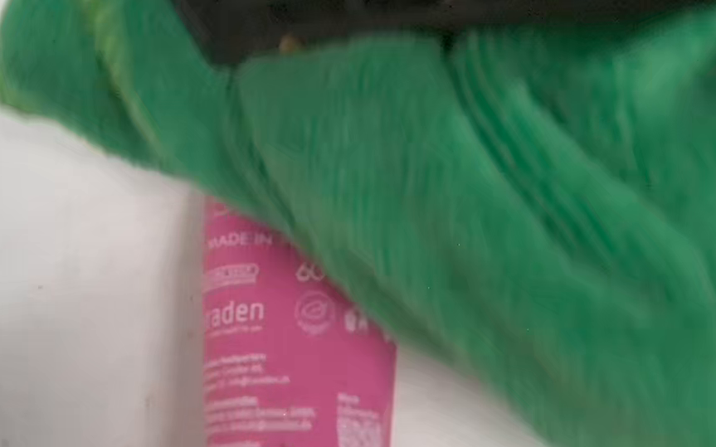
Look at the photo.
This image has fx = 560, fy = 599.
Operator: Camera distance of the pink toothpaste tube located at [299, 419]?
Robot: approx. 80 mm
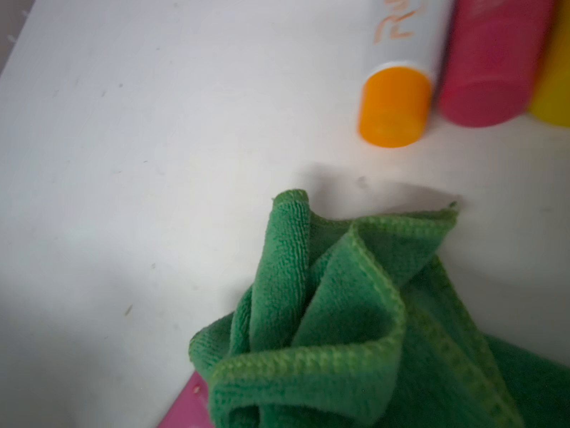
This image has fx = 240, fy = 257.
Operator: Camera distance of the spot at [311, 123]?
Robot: approx. 123 mm
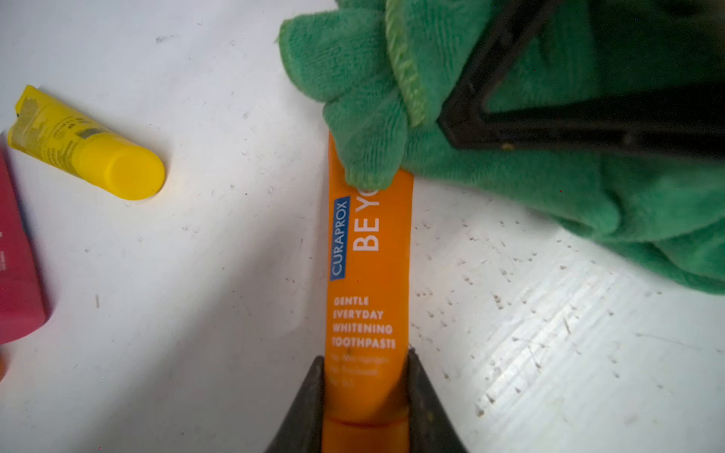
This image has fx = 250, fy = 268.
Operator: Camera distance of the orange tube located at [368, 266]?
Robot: approx. 90 mm
